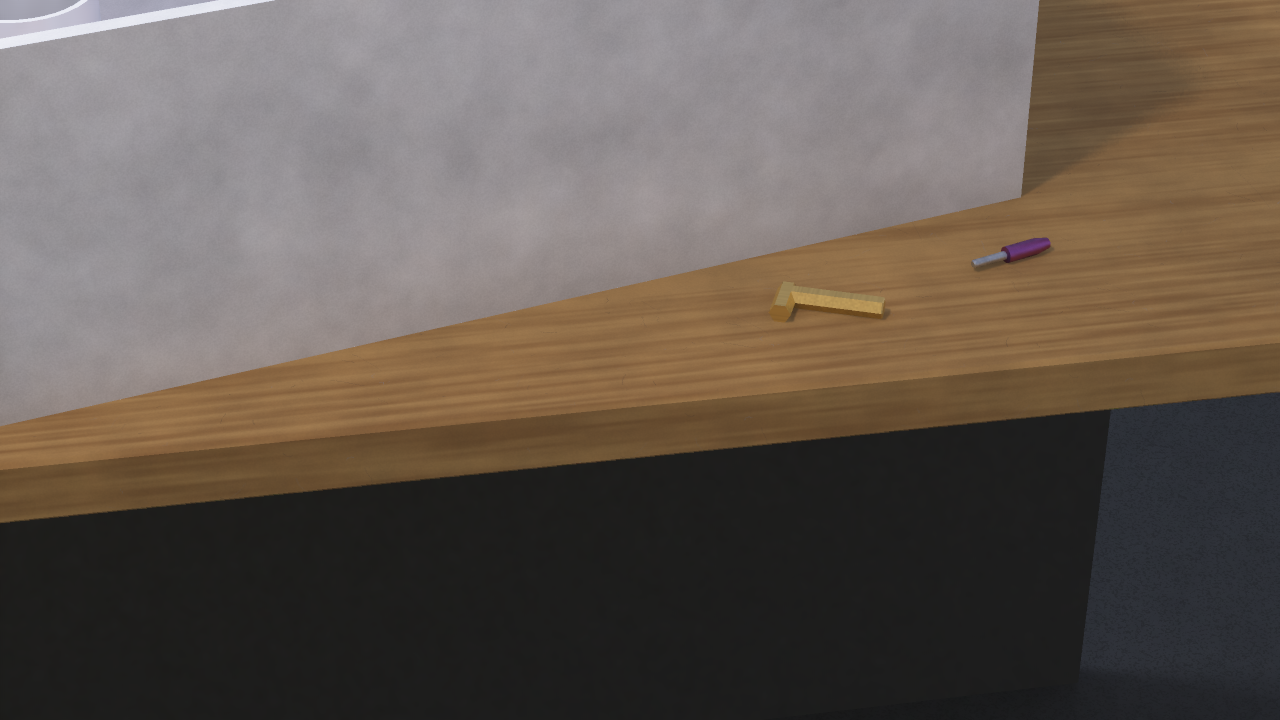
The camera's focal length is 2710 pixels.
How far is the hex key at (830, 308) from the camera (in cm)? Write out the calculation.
Actual size ≈ 4.8 cm
Opposite edges: (773, 300), (882, 316)
Size in pixels = √((882 - 773)² + (316 - 300)²) = 110 px
Depth = focal length · actual size / size in pixels = 2710 · 4.8 / 110 = 118.3 cm
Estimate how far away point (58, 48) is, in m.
1.05
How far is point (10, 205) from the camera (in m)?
1.07
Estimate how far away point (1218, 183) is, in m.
1.30
